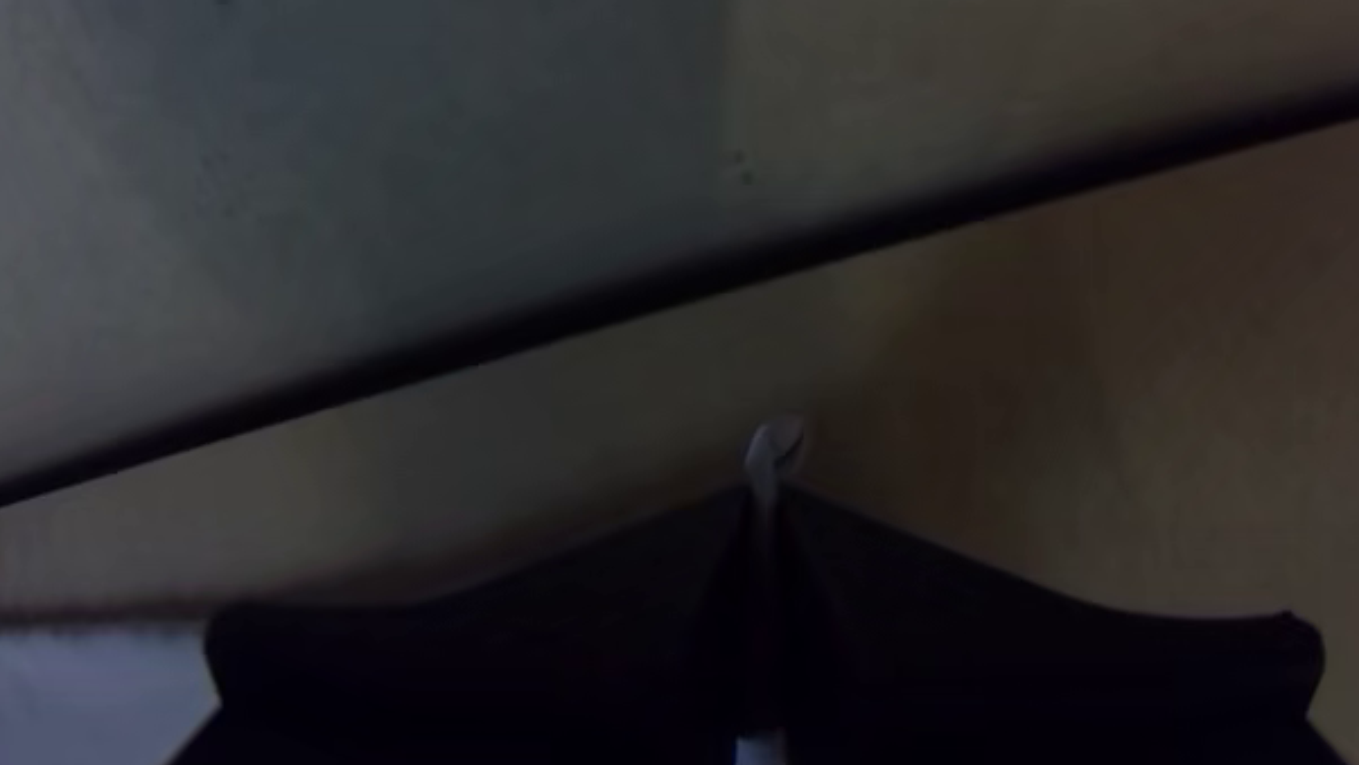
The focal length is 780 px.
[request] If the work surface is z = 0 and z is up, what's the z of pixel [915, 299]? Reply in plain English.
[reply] Its height is 0.000 m.
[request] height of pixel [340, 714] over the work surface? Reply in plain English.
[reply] Its height is 0.094 m.
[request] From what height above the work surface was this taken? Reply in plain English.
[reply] The camera is at 0.132 m.
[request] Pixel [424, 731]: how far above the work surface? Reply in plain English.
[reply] It's 0.093 m up.
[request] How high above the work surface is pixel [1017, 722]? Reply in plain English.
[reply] Its height is 0.087 m.
